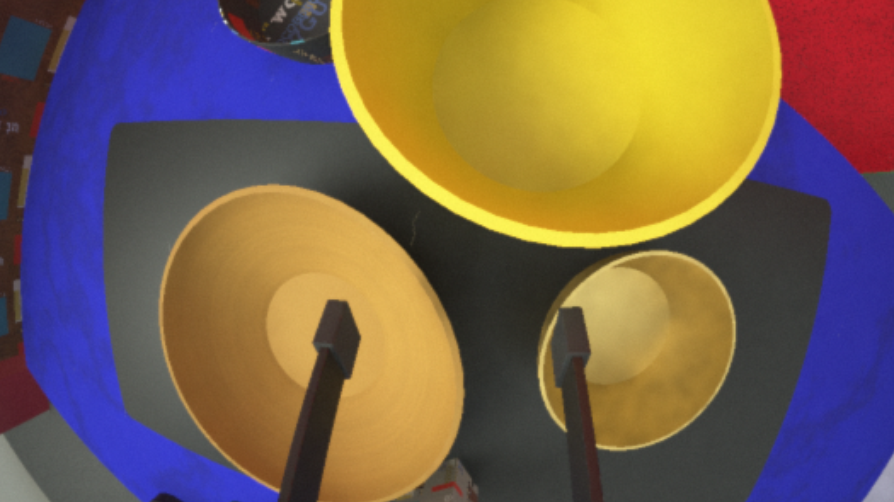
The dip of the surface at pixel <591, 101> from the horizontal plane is 0°.
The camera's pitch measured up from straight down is 9°.
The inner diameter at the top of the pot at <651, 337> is 4.0 inches.
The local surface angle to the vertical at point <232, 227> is 36°.
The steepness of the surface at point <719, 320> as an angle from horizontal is 83°.
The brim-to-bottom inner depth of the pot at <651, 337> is 2.0 inches.
